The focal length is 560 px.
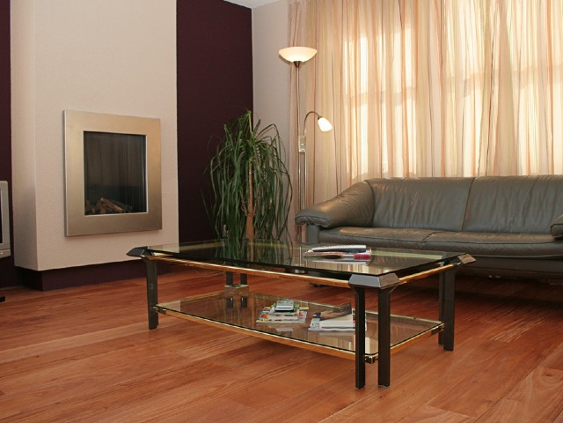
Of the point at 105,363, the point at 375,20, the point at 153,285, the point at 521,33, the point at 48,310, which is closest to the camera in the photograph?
the point at 105,363

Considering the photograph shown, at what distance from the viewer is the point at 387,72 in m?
4.56

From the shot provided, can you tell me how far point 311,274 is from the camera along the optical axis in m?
2.10

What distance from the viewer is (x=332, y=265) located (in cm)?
210

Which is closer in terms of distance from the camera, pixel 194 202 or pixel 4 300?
pixel 4 300

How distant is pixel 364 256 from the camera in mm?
2307

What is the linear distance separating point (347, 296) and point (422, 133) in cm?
159

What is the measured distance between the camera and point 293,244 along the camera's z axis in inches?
113

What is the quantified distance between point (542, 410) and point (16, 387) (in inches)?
68.1

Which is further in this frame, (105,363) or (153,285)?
(153,285)

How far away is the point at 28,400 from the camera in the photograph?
1.84 metres

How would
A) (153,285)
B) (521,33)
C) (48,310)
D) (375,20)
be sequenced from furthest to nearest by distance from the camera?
(375,20) → (521,33) → (48,310) → (153,285)

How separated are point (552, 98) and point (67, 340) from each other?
3319 millimetres

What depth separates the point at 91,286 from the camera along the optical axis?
4.00m

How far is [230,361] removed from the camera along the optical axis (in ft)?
7.30

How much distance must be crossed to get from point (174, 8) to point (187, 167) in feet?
4.46

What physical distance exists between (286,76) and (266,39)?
1.59 ft

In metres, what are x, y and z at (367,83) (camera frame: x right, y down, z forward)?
(0.72, -1.07, 4.73)

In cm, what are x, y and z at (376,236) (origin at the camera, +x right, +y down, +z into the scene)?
(60, 16, 356)

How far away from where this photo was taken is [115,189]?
4203 millimetres

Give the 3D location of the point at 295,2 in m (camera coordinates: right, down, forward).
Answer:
(0.13, -1.93, 5.21)

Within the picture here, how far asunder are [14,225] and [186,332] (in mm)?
2043

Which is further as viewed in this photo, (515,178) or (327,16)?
(327,16)
